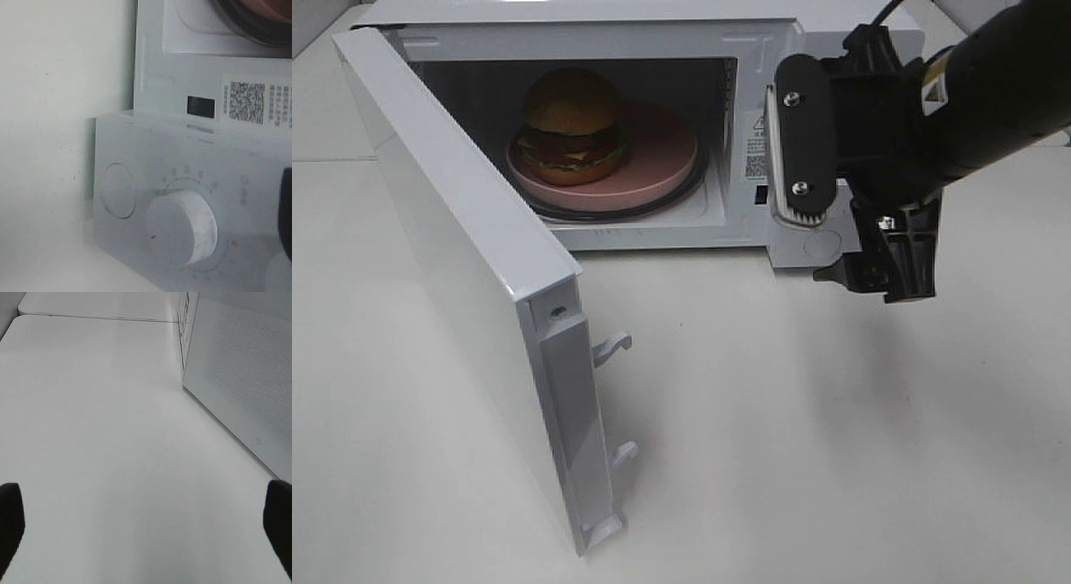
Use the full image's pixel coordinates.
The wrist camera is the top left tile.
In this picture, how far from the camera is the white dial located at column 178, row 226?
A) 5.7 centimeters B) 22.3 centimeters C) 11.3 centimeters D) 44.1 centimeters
B)
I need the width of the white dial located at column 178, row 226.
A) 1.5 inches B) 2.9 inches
A)
